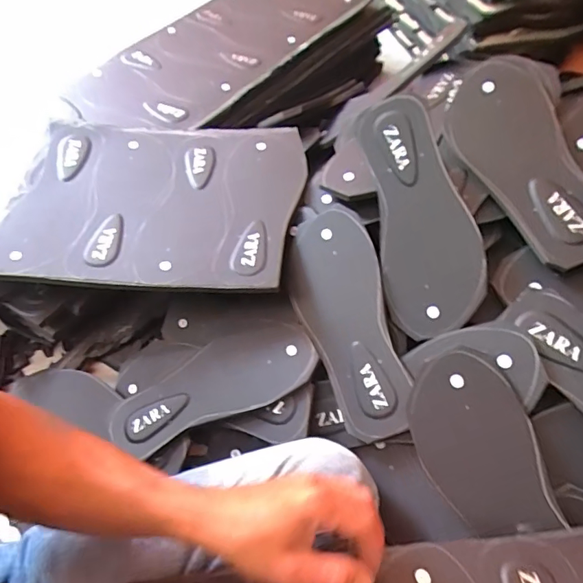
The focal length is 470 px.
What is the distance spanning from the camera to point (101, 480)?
33.5cm

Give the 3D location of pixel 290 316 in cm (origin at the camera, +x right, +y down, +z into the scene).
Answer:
(-0.2, 2.9, 53.5)

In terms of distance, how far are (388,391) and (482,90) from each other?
342 mm

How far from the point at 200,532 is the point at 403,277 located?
0.312m

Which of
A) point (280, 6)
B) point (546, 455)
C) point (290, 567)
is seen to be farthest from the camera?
point (280, 6)

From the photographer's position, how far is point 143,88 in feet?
2.509

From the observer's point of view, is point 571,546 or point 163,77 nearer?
point 571,546

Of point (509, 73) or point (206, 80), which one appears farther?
point (206, 80)

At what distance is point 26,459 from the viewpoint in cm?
33.7

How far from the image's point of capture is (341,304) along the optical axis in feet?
1.697

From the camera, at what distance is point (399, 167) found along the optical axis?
1.633ft

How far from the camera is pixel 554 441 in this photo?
0.425m

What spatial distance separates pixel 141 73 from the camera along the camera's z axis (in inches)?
31.09

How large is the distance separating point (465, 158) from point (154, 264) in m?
0.355

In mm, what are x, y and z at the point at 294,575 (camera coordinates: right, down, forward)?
(2, 182, 297)

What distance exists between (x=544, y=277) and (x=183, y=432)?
406 mm

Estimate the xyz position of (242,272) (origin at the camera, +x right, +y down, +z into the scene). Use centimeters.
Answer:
(-5.3, -2.0, 51.1)

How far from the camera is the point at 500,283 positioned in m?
0.479

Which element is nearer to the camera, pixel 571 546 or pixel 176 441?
pixel 571 546

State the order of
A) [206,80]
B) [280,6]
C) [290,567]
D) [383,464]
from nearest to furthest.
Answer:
[290,567] < [383,464] < [206,80] < [280,6]

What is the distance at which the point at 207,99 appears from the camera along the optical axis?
0.704 m

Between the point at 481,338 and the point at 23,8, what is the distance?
0.478 metres

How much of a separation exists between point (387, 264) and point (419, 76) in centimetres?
27.3
